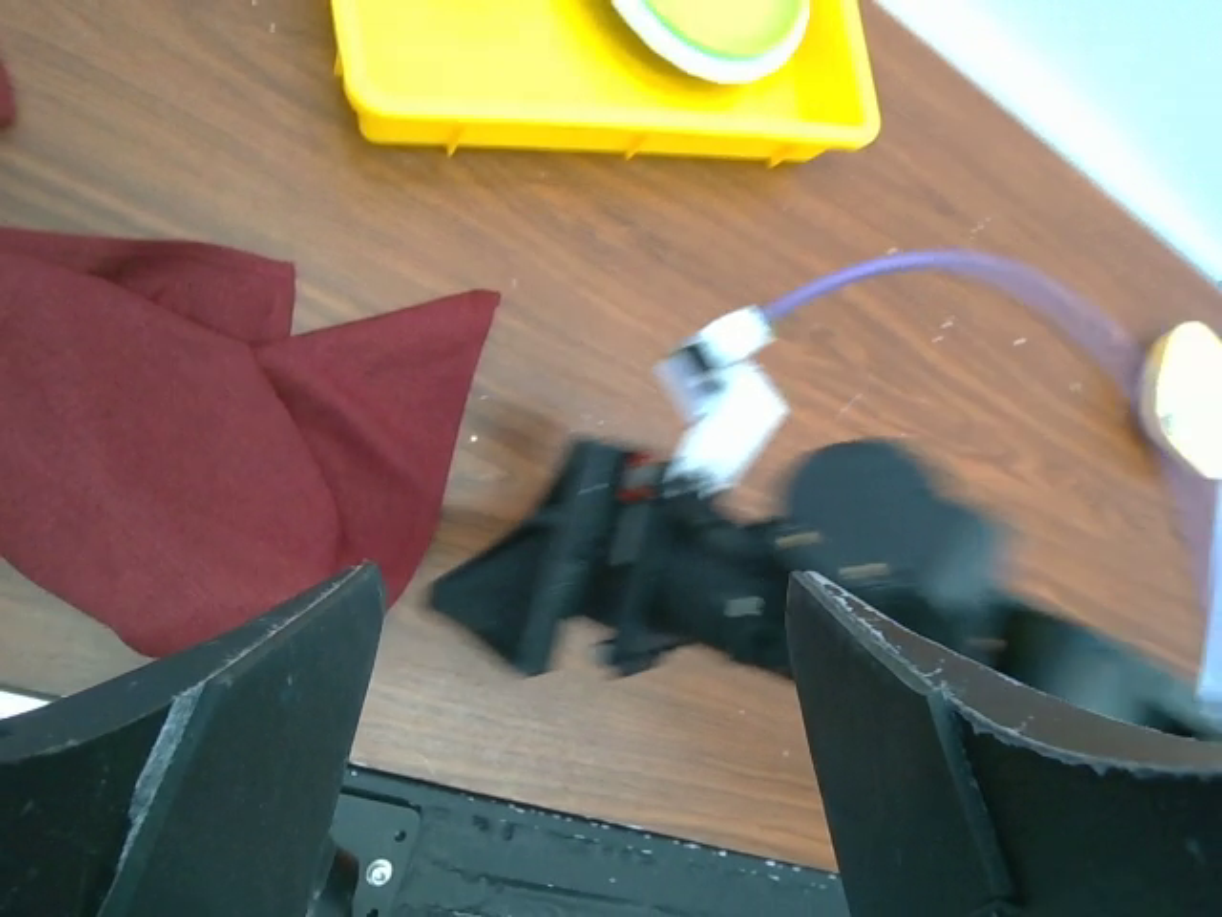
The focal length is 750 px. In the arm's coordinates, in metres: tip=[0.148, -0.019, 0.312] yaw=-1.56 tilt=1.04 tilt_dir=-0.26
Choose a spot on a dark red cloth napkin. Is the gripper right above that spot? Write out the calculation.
Dark red cloth napkin: pixel (201, 459)
Where the gripper would land: (376, 572)
Offset right in the picture ≈ -0.088 m
Offset up in the picture ≈ 0.052 m
Picture right, in the arm's axes = (cos(yaw), sin(yaw)) = (cos(-1.56), sin(-1.56)) = (0.011, -1.000)
Picture up, in the arm's axes = (-sin(yaw), cos(yaw)) = (1.000, 0.011)
Move = offset right · picture right + offset up · picture up = -0.088 · (0.011, -1.000) + 0.052 · (1.000, 0.011) = (0.051, 0.089) m
Target = tip + move = (0.148, -0.019) + (0.051, 0.089) = (0.199, 0.070) m
Length of the move = √(0.051² + 0.089²) = 0.103 m
Lined up (within 0.02 m)? 0.103 ≥ 0.02, so no
